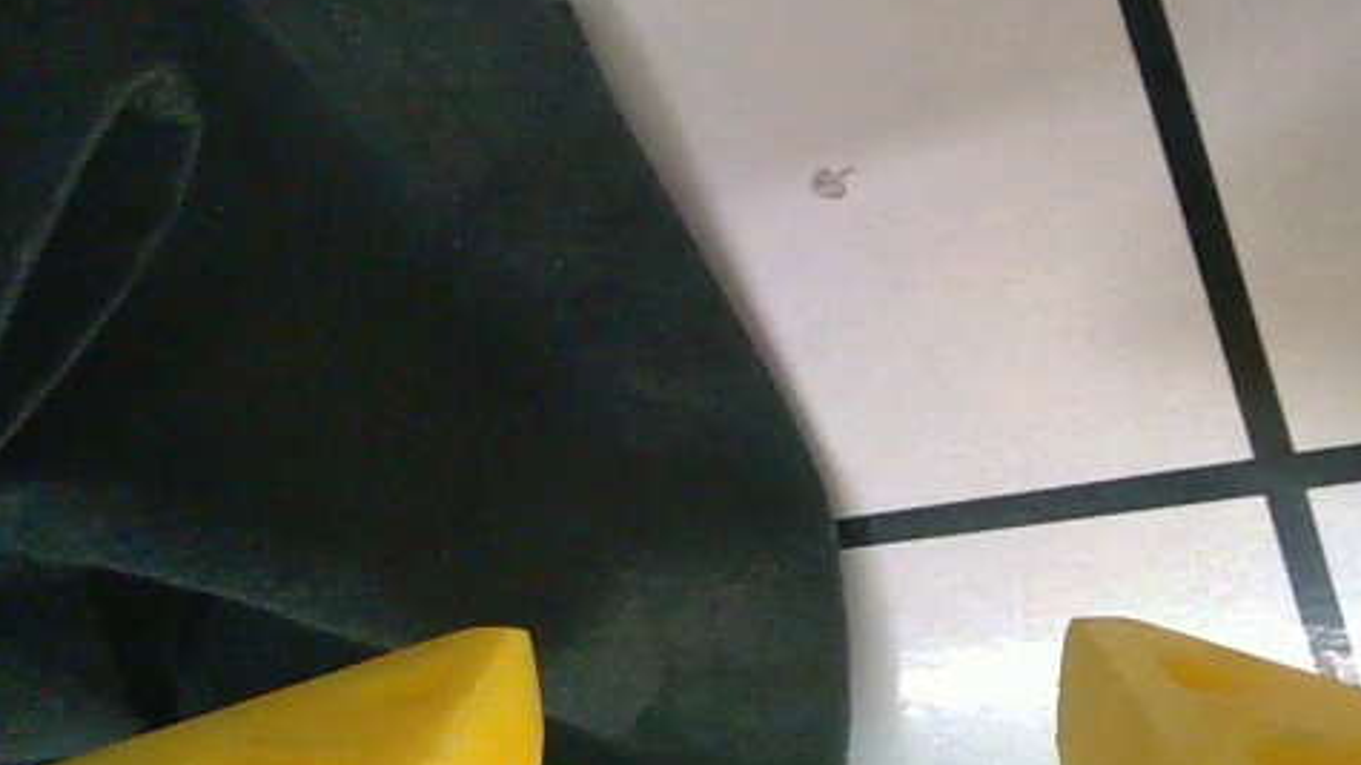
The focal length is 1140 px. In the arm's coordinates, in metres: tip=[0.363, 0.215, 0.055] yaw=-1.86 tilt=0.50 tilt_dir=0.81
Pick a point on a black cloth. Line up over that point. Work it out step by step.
Black cloth: pixel (299, 339)
Where the gripper would land: (956, 478)
Error right in the image ≈ -0.076 m
Error up in the image ≈ 0.015 m
Image right, in the arm's axes = (cos(yaw), sin(yaw)) = (cos(-1.86), sin(-1.86)) = (-0.285, -0.958)
Image up, in the arm's axes = (-sin(yaw), cos(yaw)) = (0.958, -0.285)
Move = error right × image right + error up × image up = -0.076 × (-0.285, -0.958) + 0.015 × (0.958, -0.285) = (0.036, 0.069) m
Goal = tip + move = (0.363, 0.215) + (0.036, 0.069) = (0.399, 0.284) m
Distance to move = √(0.036² + 0.069²) = 0.078 m
Lined up to begin with (within 0.02 m)? 0.078 ≥ 0.02, so no
